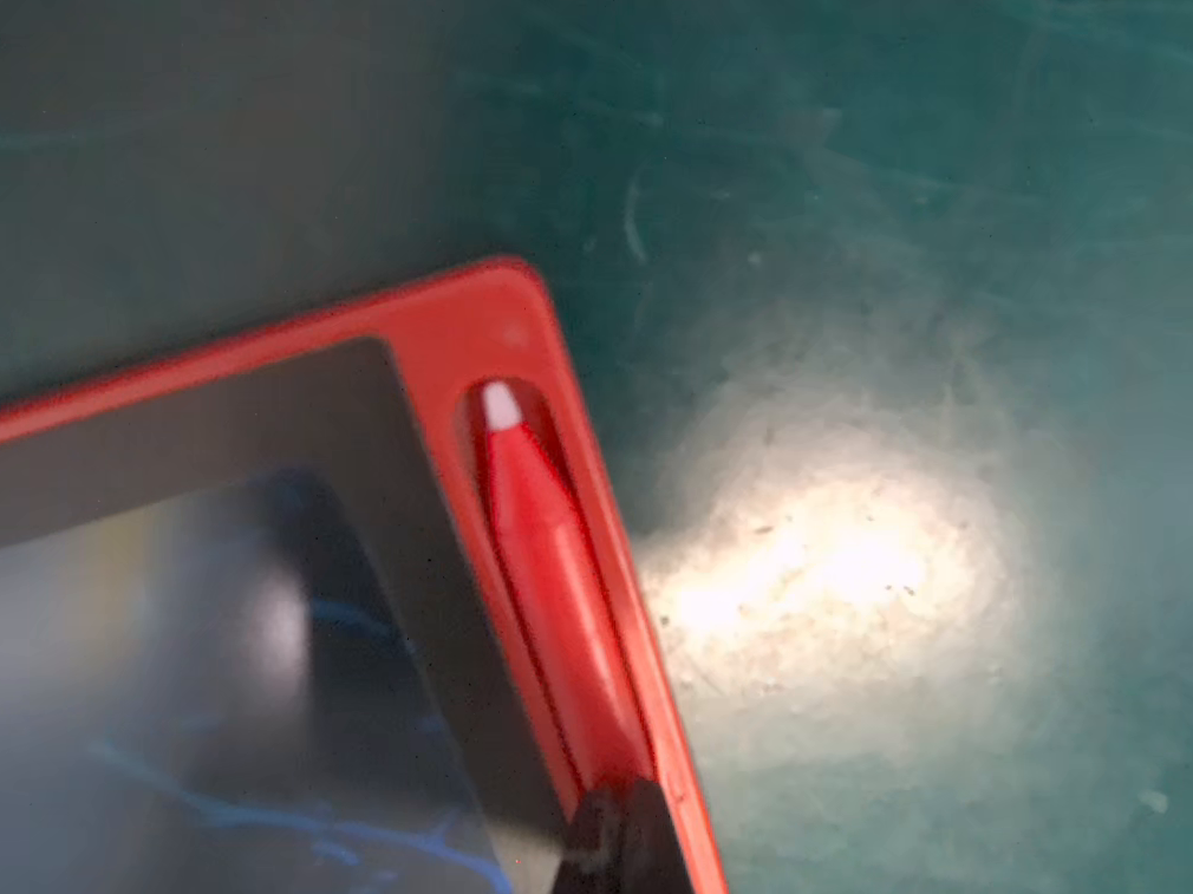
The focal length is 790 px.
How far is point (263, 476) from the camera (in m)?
0.077
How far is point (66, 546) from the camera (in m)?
0.078
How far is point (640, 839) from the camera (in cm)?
8.1
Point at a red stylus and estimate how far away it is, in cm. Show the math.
Position in the image: (543, 547)
Edge pixels: (496, 381), (611, 780)
Apparent span = √((611 − 496)² + (780 − 381)²) = 415 px
Physical span ≈ 4.6 cm
Depth = focal length × physical span ÷ apparent span = 790 × 4.6 ÷ 415 = 8.8 cm
